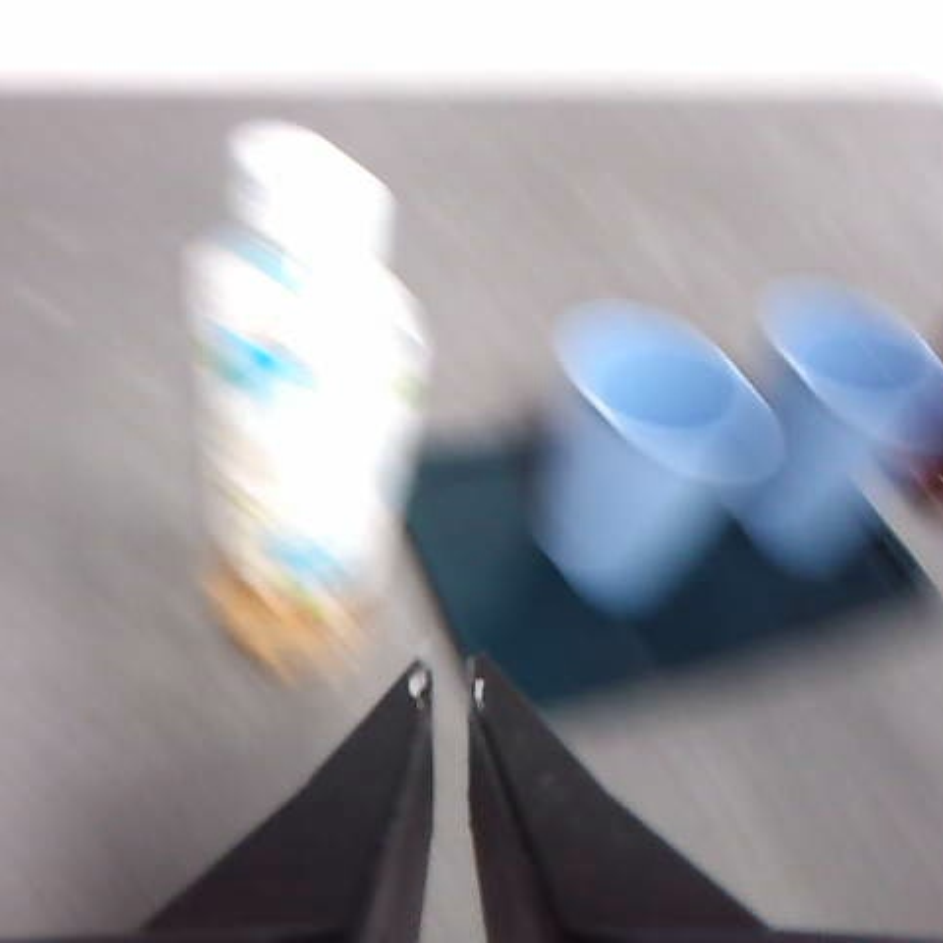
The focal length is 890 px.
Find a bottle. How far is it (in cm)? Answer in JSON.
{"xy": [313, 352], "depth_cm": 25.7}
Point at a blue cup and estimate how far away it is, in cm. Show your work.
Location: (659, 427)
Opposite edges: (543, 546), (711, 344)
Apparent span = √((711 − 543)² + (546 − 344)²) = 263 px
Real span ≈ 12.7 cm
Depth = focal length × real span / apparent span = 890 × 12.7 / 263 = 43.0 cm
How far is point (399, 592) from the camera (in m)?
0.427
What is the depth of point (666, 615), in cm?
44.3
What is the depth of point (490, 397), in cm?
53.7
